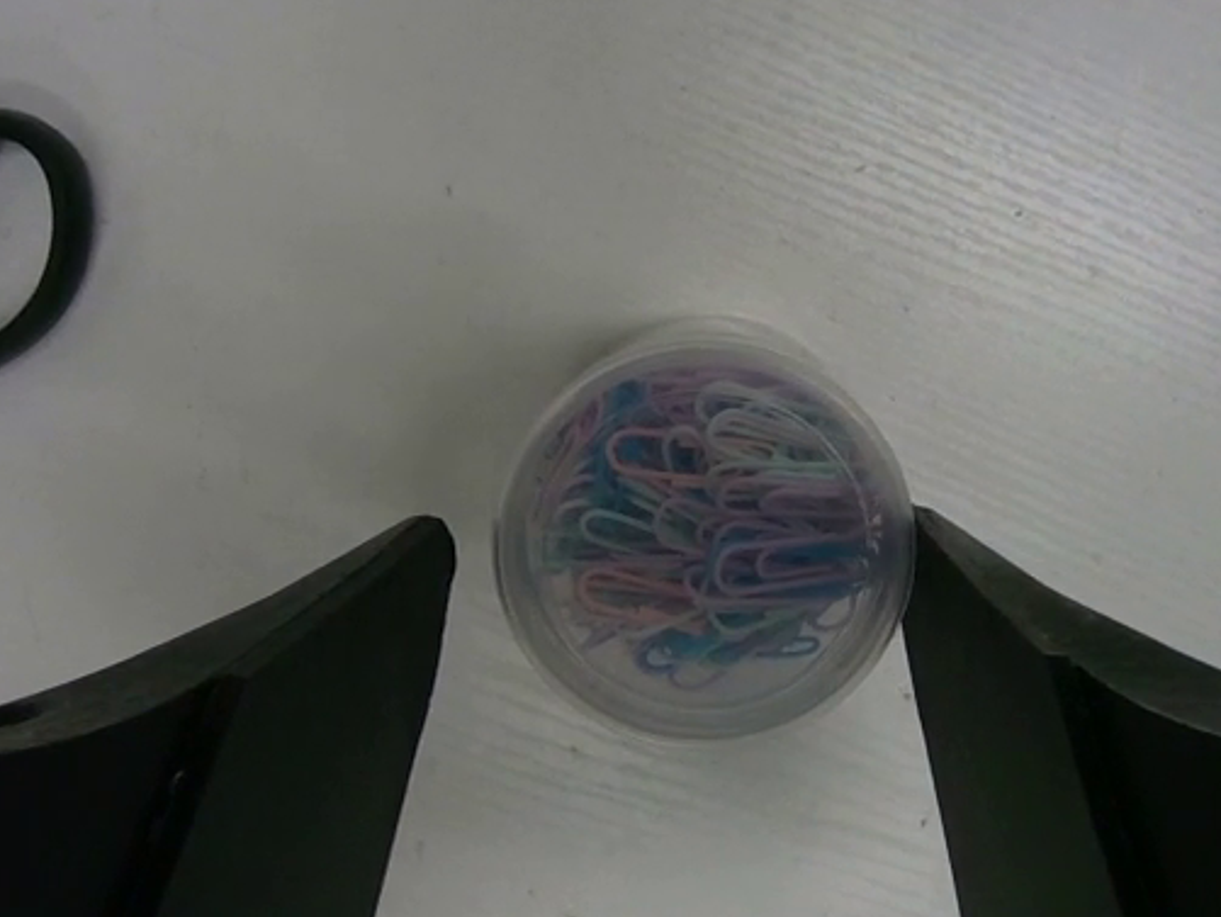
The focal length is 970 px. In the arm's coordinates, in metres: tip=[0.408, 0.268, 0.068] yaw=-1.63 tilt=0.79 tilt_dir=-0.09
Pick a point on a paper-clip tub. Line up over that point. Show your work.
Paper-clip tub: pixel (701, 524)
Spot straight below the gripper: (671, 532)
Error right in the picture ≈ 0.005 m
Error up in the picture ≈ 0.004 m
Picture right, in the arm's axes = (cos(yaw), sin(yaw)) = (cos(-1.63), sin(-1.63)) = (-0.059, -0.998)
Picture up, in the arm's axes = (-sin(yaw), cos(yaw)) = (0.998, -0.059)
Move = error right × picture right + error up × picture up = 0.005 × (-0.059, -0.998) + 0.004 × (0.998, -0.059) = (0.004, -0.005) m
Target = tip + move = (0.408, 0.268) + (0.004, -0.005) = (0.412, 0.263) m
Length of the move = √(0.004² + (-0.005)²) = 0.006 m
Lined up already (within 0.02 m)? 0.006 < 0.02, so yes
